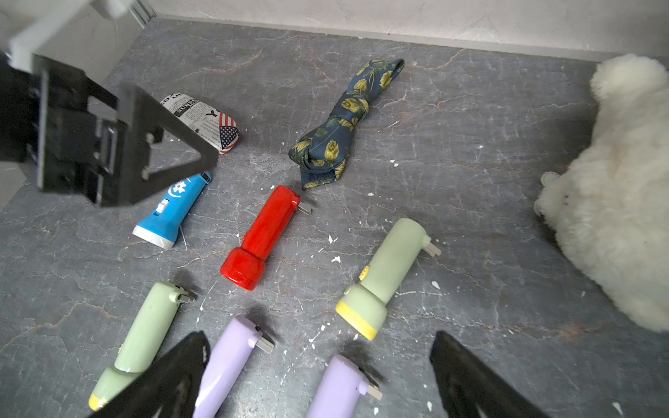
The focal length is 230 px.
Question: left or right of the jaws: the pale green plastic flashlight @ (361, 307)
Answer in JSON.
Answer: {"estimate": "right"}

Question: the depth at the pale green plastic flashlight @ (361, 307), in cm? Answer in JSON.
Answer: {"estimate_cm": 22}

